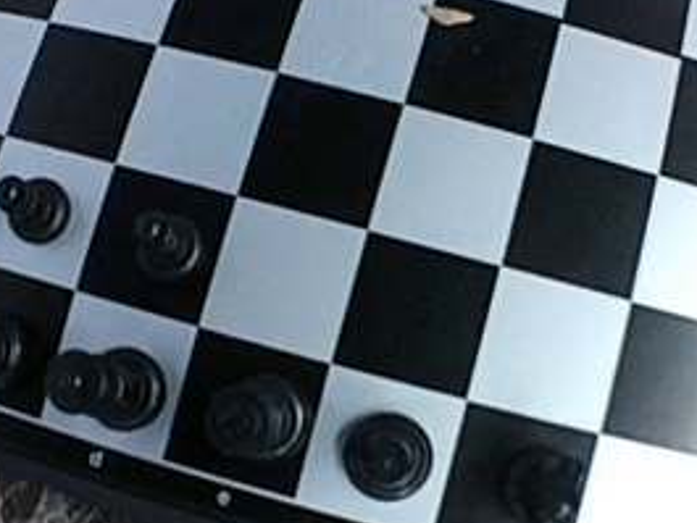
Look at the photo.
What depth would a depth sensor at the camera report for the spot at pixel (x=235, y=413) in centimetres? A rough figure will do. Roughly 19 centimeters.
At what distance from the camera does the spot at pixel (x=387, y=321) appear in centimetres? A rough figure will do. Roughly 20 centimeters.
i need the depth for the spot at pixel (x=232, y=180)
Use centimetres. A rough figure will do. Roughly 21 centimeters.
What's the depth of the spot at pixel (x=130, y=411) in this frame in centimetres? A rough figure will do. Roughly 19 centimeters.
